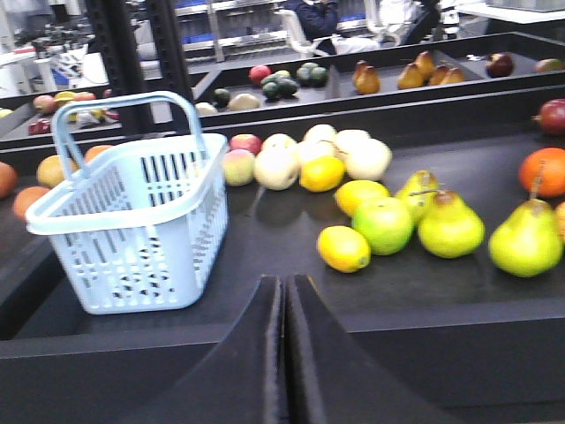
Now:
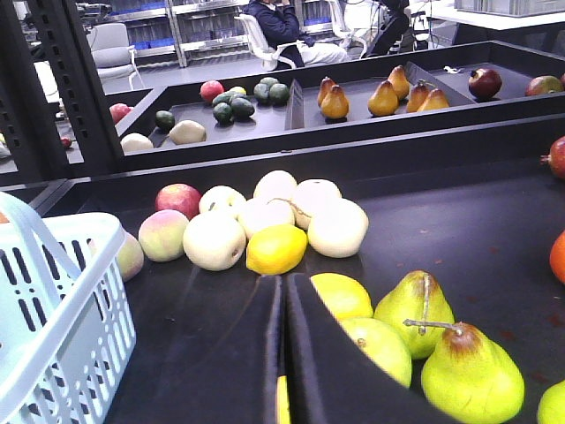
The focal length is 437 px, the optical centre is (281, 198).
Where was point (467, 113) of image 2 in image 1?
[479, 86]
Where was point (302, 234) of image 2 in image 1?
[341, 163]
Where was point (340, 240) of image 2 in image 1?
[369, 167]
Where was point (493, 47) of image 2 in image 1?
[512, 37]
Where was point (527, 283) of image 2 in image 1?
[504, 194]
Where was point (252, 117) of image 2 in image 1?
[295, 95]
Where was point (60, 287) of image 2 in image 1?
[177, 186]
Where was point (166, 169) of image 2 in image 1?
[233, 125]
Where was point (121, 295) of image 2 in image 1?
[222, 186]
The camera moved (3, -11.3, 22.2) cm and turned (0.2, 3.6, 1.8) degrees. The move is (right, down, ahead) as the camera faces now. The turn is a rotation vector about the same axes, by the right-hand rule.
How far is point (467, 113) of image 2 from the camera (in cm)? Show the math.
Same point in image 1: (479, 86)
Lens distortion: small
With the camera's turn undone = (479, 86) rotated by (-0.2, -3.6, -1.8) degrees = (443, 85)
Disparity in y = 85 - 113 = -28 px
Pixels from centre = 85 - 198 = -113 px
Depth = (focal length × move down - pixels from centre × move ahead) / disparity = (437 × (-11.3) - (-113) × 22.2) / (-28) = (-4938.1 - (-2508.6)) / (-28) = -2429.5 / (-28) = 86.8 cm
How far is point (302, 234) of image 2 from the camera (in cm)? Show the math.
Same point in image 1: (341, 163)
Lens distortion: small
With the camera's turn undone = (341, 163) rotated by (-0.2, -3.6, -1.8) degrees = (312, 163)
Disparity in y = 163 - 234 = -71 px
Pixels from centre = 163 - 198 = -35 px
Depth = (focal length × move down - pixels from centre × move ahead) / disparity = (437 × (-11.3) - (-35) × 22.2) / (-71) = (-4938.1 - (-777)) / (-71) = -4161.1 / (-71) = 58.6 cm
